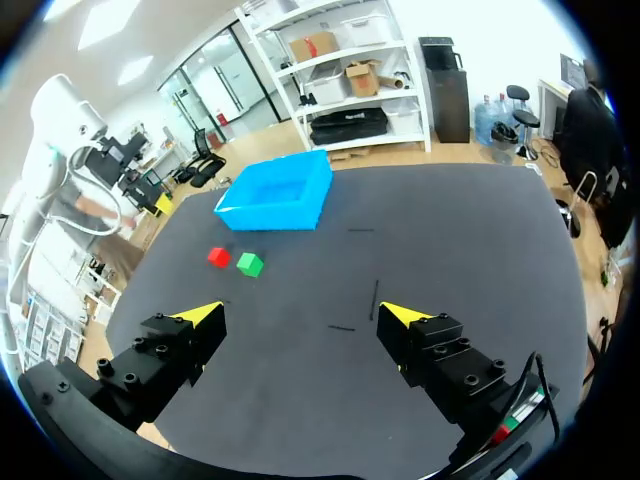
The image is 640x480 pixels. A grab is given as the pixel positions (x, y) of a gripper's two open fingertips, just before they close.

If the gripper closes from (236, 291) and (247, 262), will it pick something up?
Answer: No

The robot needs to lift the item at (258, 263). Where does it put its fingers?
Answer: [[246, 282], [259, 254]]

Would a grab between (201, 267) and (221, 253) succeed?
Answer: No

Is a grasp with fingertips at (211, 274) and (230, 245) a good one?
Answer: Yes

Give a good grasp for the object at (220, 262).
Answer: [[212, 269], [230, 248]]

